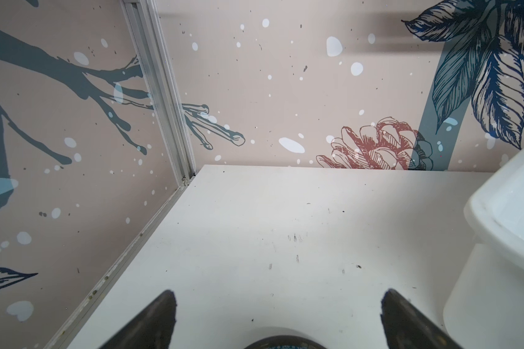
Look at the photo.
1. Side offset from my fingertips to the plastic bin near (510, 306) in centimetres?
right 16.5 cm
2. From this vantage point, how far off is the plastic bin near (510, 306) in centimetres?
14.6 cm
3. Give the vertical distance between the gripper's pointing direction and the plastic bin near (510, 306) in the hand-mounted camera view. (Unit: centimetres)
down 5.2 cm
